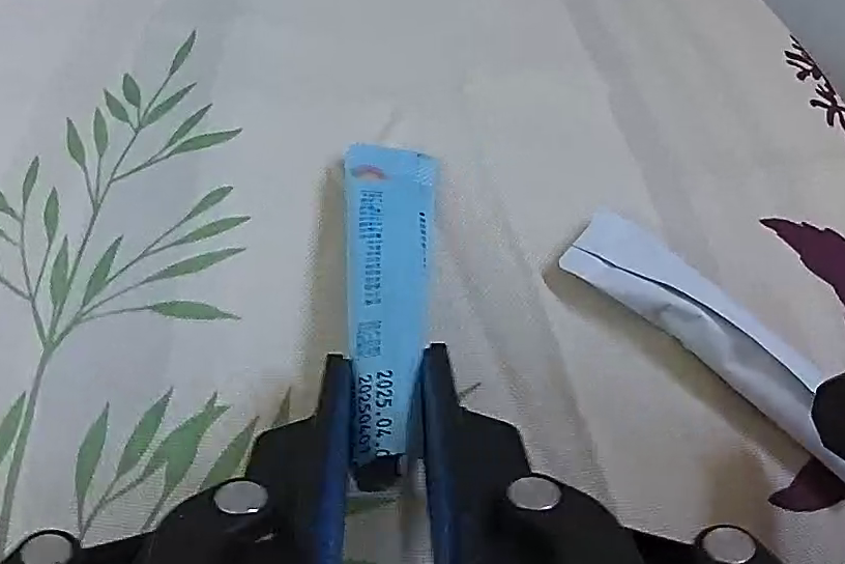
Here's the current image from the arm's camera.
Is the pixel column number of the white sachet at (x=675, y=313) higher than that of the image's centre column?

Yes

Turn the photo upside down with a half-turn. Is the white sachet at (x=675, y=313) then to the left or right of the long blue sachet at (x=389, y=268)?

Left

